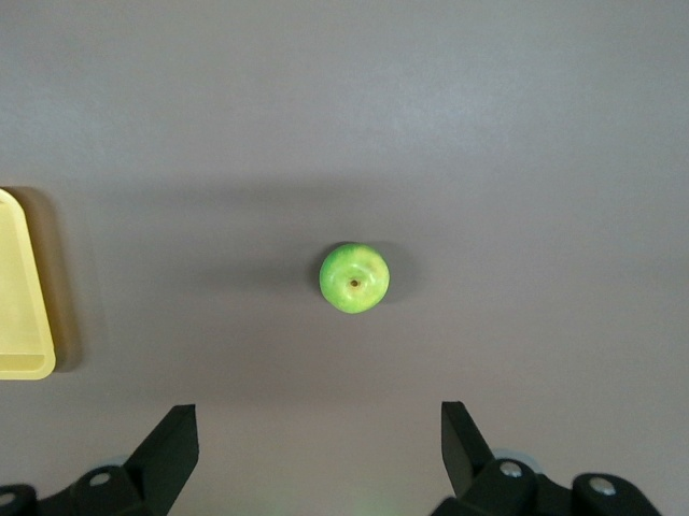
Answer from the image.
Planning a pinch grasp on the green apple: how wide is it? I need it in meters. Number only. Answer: 0.08
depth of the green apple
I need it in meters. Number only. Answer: 0.47
